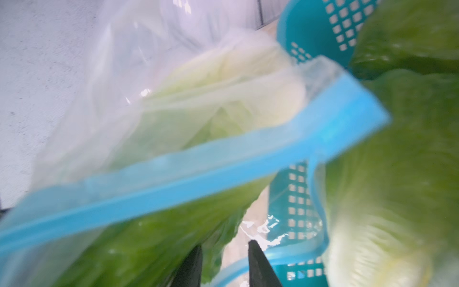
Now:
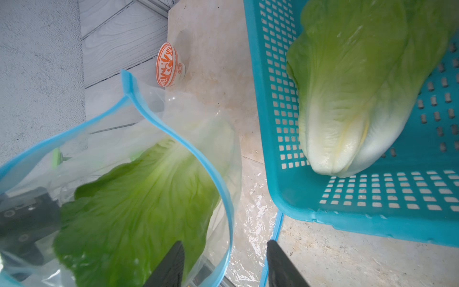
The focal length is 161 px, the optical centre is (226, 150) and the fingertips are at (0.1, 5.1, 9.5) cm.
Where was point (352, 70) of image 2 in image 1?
[406, 187]
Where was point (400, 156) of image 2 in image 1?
out of view
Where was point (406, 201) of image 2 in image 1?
out of view
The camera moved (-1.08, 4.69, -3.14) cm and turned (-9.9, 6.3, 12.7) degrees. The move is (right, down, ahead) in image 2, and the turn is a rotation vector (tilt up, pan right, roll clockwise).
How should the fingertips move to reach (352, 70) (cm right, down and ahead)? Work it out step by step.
In image 1: (406, 187)
Lens distortion: small, but non-square pixels can throw off triangulation
Depth by eye ≈ 14.7 cm
Right of the camera ≈ 11.5 cm
Down from the camera ≈ -6.9 cm
From the fingertips = (right, down, depth) - fingertips = (11.5, -6.9, 14.7) - (0.1, 5.1, 9.5) = (11.4, -12.0, 5.2) cm
Is that point where the fingertips would close? no
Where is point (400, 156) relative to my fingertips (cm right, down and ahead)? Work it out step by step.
In image 1: out of view, so can't triangulate
Depth by eye ≈ 18.2 cm
Right of the camera ≈ 19.8 cm
Down from the camera ≈ 0.5 cm
From the fingertips = (right, down, depth) - fingertips = (19.8, 0.5, 18.2) - (0.1, 5.1, 9.5) = (19.7, -4.6, 8.7) cm
Is that point where the fingertips would close? no
